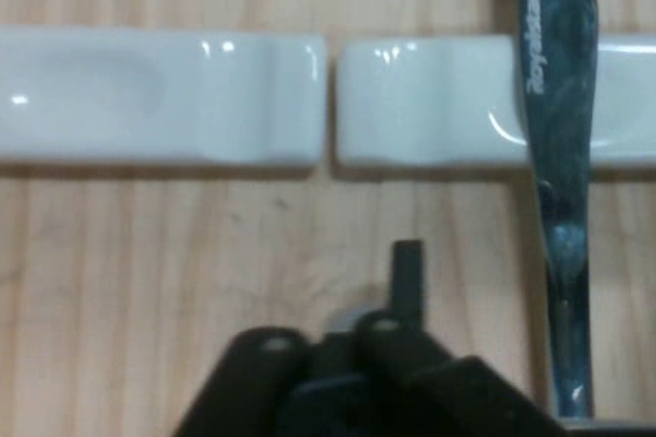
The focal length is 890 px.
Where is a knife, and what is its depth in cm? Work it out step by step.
Position in the image: (557, 46)
Endpoints: (519, 92), (595, 89)
Apparent size = sqrt((595 - 519)^2 + (92 - 89)^2) = 76 px
Physical size ≈ 1.8 cm
Depth = focal length * physical size / apparent size = 890 * 1.8 / 76 = 21.1 cm
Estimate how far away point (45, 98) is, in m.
0.21
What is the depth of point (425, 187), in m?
0.23
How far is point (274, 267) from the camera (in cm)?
22.5
